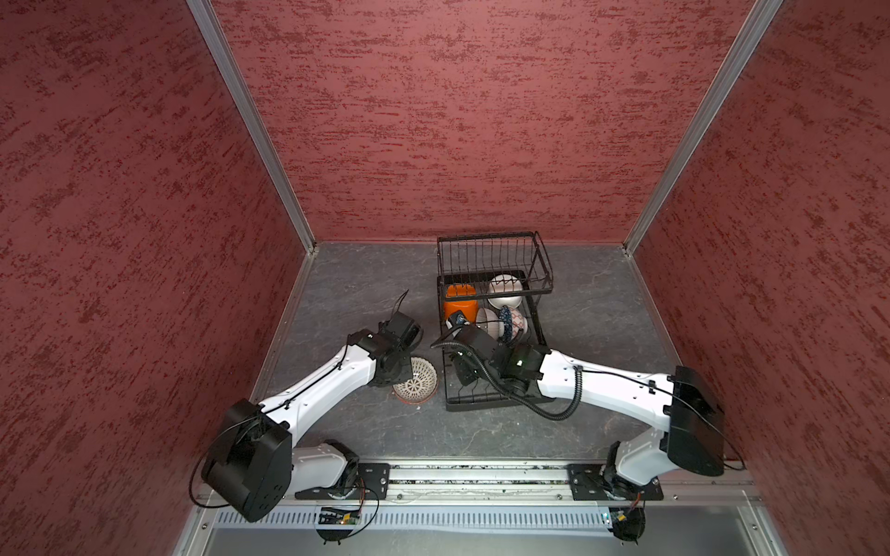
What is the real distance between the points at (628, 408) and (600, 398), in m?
0.04
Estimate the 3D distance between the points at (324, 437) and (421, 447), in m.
0.24
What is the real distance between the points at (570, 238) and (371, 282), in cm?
74.3
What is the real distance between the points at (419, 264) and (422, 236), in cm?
13.2
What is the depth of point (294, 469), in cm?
48.6
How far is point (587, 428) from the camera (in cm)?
83.4
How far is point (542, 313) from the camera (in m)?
1.05
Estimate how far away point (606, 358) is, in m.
0.97
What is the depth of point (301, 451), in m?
0.55
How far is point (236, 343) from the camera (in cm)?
86.1
